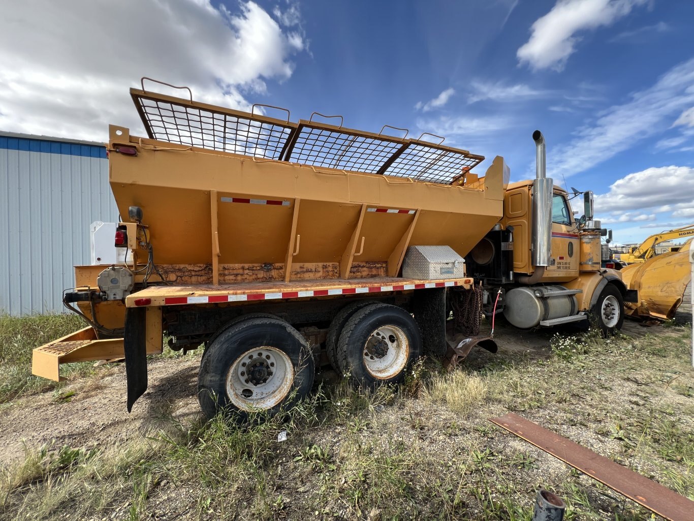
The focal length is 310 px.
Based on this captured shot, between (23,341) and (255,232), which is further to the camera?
(23,341)

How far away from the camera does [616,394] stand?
3754mm

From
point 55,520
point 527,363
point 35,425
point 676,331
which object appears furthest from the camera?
point 676,331

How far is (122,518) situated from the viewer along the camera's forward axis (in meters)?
2.04

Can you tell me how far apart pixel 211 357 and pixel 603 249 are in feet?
25.4

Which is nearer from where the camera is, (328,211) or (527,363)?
(328,211)

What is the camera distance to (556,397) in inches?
144

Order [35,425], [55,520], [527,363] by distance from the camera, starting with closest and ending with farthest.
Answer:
1. [55,520]
2. [35,425]
3. [527,363]

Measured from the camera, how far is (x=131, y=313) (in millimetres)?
2812

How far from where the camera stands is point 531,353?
5.47m

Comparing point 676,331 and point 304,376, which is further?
point 676,331

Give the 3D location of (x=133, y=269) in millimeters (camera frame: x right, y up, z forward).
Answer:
(-2303, -99, 3389)

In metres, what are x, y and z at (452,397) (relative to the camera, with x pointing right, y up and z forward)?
(1.15, -1.49, 3.42)

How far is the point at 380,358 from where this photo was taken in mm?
3994

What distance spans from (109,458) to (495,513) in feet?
9.66

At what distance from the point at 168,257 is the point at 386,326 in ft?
8.73

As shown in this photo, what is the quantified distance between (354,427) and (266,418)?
0.83 meters

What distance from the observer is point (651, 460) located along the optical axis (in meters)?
2.55

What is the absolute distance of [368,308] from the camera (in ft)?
12.6

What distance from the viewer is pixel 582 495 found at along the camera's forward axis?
215 centimetres

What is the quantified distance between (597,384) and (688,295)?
5899 millimetres

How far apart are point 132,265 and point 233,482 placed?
2480 millimetres

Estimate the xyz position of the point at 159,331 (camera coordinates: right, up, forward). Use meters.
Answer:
(-1.81, -0.69, 3.04)
